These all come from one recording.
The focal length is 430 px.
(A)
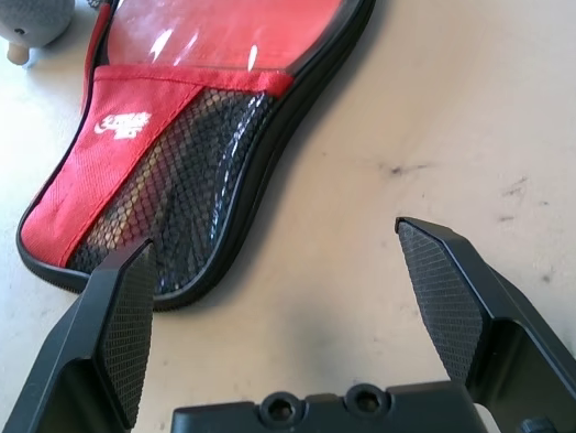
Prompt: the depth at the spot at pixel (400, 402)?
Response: 0.063 m

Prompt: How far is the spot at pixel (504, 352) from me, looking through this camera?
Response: 0.085 m

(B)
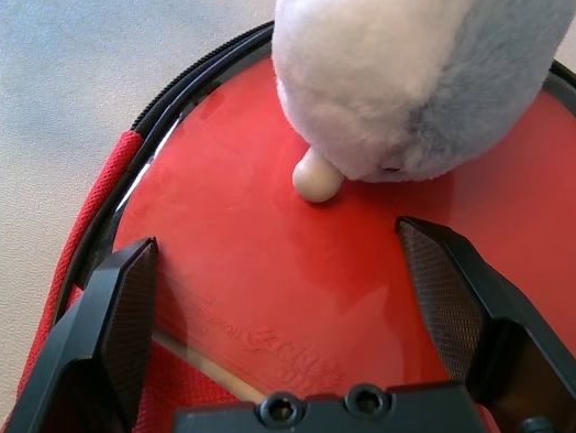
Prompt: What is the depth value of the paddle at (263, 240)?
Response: 0.138 m

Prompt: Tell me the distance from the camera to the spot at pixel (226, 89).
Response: 0.162 m

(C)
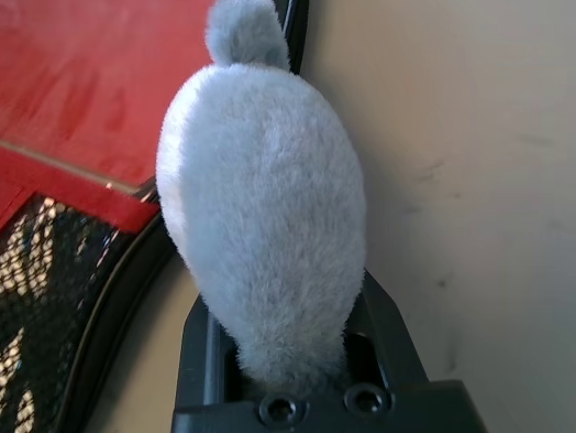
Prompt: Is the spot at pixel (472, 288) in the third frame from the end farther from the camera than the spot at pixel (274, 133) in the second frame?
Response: no

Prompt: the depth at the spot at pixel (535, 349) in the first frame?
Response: 0.077 m

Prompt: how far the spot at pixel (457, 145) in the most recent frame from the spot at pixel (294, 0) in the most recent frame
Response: 0.085 m

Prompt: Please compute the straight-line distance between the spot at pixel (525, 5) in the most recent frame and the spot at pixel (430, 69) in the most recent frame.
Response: 0.042 m

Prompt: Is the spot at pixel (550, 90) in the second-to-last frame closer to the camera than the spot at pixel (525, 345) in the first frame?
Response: no

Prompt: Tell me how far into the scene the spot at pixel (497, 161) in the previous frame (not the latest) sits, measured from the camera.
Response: 0.155 m

